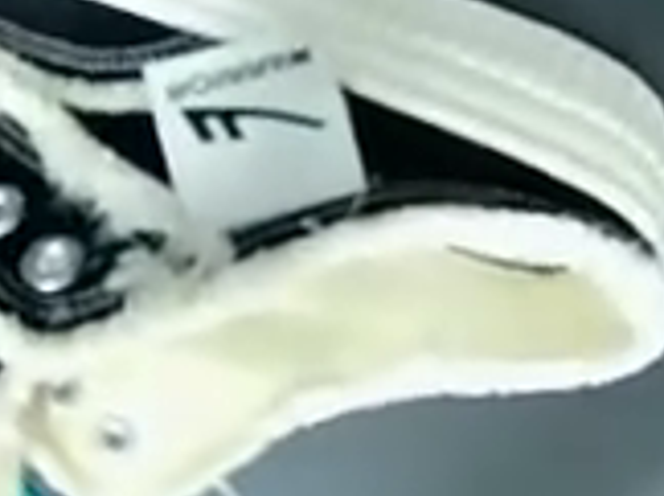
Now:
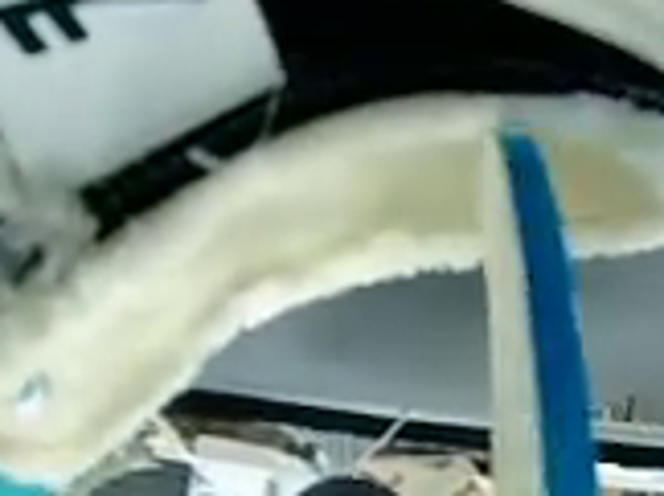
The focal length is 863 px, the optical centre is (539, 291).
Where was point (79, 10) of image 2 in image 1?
[239, 120]
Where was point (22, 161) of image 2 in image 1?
[187, 206]
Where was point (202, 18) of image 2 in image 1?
[318, 140]
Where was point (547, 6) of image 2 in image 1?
[544, 163]
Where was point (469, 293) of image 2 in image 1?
out of view
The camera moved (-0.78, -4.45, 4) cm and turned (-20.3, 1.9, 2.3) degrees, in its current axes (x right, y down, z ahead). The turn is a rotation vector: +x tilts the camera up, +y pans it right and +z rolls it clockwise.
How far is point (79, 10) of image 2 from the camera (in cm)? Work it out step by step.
Same point in image 1: (239, 120)
Lens distortion: too large to triangulate
Estimated depth ≈ 8.5 cm
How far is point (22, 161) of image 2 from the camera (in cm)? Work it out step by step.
Same point in image 1: (187, 206)
Lens distortion: too large to triangulate
Estimated depth ≈ 8.5 cm
